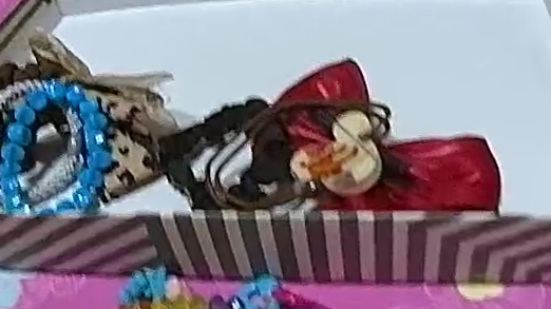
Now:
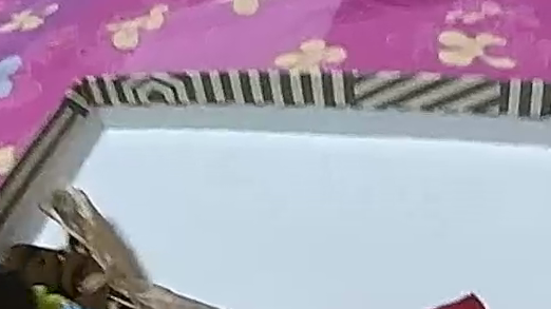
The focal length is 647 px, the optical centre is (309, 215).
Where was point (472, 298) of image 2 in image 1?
[348, 60]
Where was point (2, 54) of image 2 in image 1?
out of view
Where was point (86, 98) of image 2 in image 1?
out of view
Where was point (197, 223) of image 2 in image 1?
[141, 59]
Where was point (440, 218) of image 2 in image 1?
[326, 37]
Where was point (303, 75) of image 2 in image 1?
out of view
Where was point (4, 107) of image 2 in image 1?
out of view
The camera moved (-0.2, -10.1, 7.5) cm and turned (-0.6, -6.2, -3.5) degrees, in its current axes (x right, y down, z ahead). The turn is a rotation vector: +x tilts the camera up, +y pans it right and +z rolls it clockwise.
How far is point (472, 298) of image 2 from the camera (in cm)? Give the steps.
In image 1: (348, 60)
Lens distortion: small
Without the rotation = (348, 60) rotated by (0.6, 6.2, 3.5) degrees = (429, 56)
Parallax in y = 56 - 298 = -242 px
Pixels from centre = 56 - 215 = -159 px
Depth = (focal length * move down - pixels from centre * move ahead) / parallax = (647 * (-10.1) - (-159) * 7.5) / (-242) = (-6534.7 - (-1192.5)) / (-242) = -5342.2 / (-242) = 22.1 cm
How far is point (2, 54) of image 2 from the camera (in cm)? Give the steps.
In image 1: out of view, so can't triangulate
Depth by eye ≈ 44.5 cm
